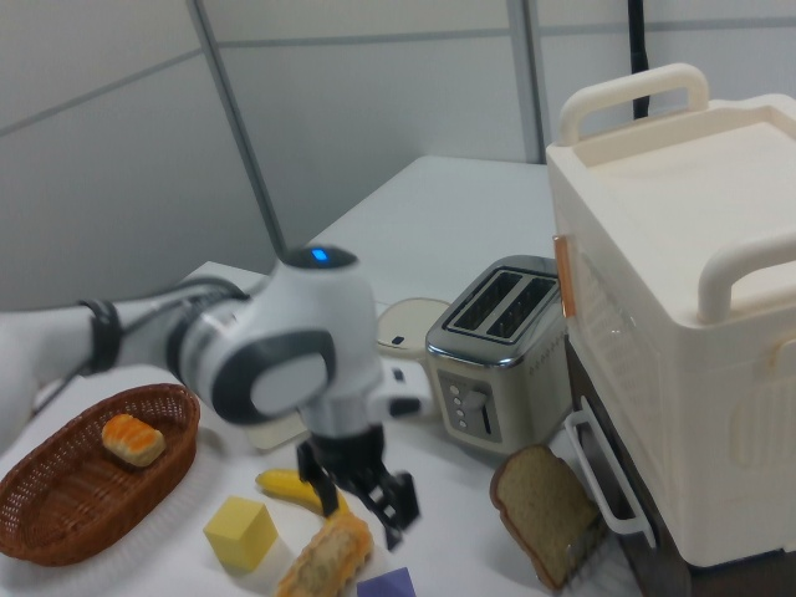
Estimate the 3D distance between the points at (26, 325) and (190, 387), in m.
0.142
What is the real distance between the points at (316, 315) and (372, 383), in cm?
10.3
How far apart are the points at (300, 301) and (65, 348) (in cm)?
19.4
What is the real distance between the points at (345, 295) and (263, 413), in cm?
12.1
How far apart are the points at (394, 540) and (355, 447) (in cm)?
13.4
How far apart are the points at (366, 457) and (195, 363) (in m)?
0.207
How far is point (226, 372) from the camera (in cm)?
60.5
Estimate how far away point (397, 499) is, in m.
0.750
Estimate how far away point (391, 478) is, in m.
0.763
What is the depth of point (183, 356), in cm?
64.4
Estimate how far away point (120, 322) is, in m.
0.650
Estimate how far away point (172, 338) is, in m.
0.661
